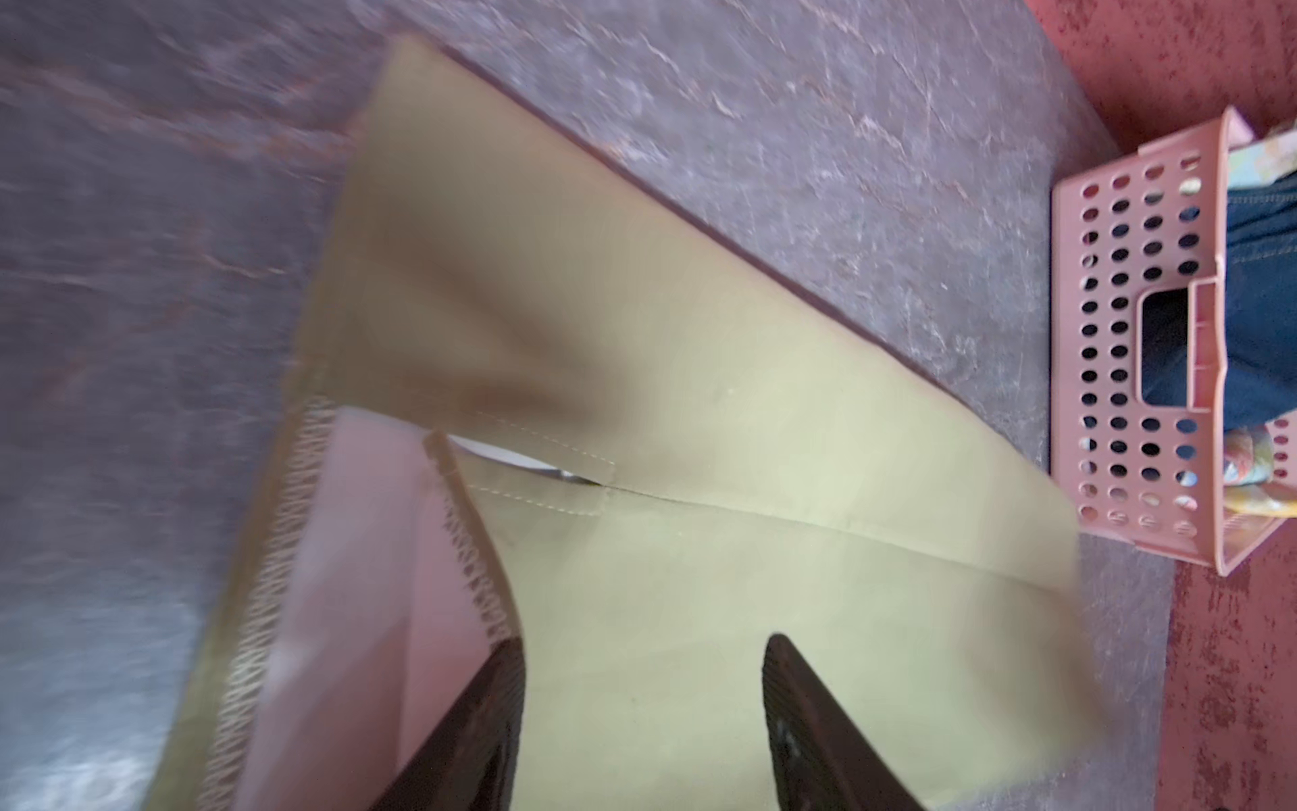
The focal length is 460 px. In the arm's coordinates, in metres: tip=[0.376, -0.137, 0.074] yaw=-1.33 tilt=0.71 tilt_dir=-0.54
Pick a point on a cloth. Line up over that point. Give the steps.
Cloth: at (524, 313)
Spot straight below the gripper: (551, 574)
Error right in the picture ≈ -0.009 m
Error up in the picture ≈ 0.076 m
Picture right, in the arm's axes = (cos(yaw), sin(yaw)) = (cos(-1.33), sin(-1.33)) = (0.238, -0.971)
Picture up, in the arm's axes = (-sin(yaw), cos(yaw)) = (0.971, 0.238)
Move = error right · picture right + error up · picture up = -0.009 · (0.238, -0.971) + 0.076 · (0.971, 0.238) = (0.072, 0.027) m
New position = tip + move = (0.376, -0.137) + (0.072, 0.027) = (0.448, -0.110) m
Distance to move = √(0.072² + 0.027²) = 0.077 m
Lined up to begin with (within 0.02 m)? 0.077 ≥ 0.02, so no
